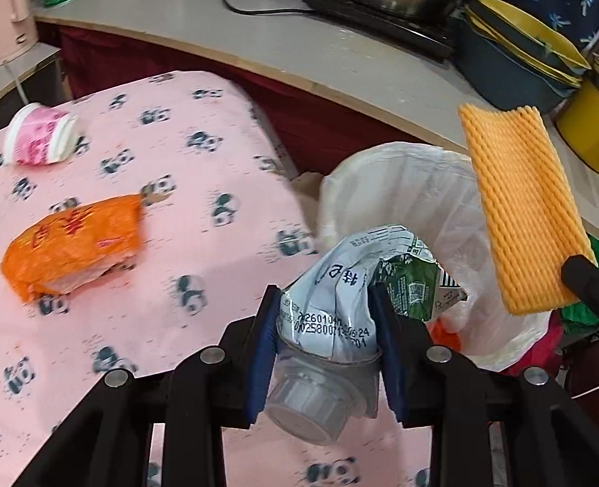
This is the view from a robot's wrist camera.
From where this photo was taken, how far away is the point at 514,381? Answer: The point at 514,381 sits 65mm from the camera.
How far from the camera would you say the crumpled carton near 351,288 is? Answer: The depth at the crumpled carton near 351,288 is 115mm.
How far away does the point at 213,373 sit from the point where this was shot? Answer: Measured from the camera, the point at 213,373 is 75mm away.
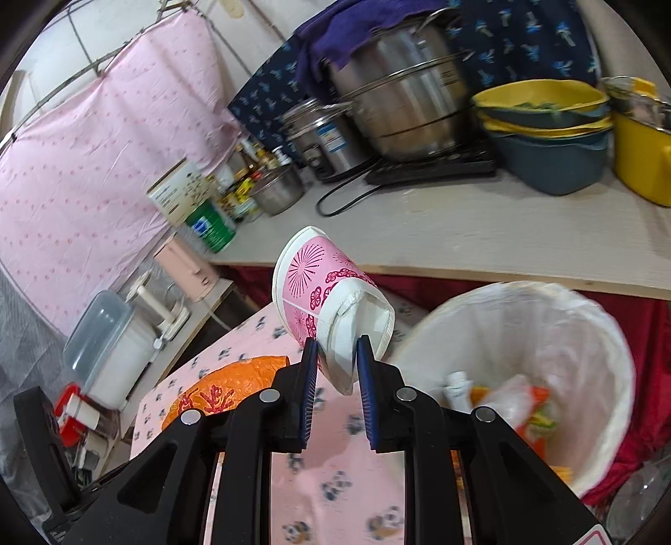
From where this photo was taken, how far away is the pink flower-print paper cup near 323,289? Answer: The pink flower-print paper cup near 323,289 sits 139mm from the camera.
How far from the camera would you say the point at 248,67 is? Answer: The depth at the point at 248,67 is 847mm.
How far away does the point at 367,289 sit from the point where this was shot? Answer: Measured from the camera, the point at 367,289 is 130mm away.
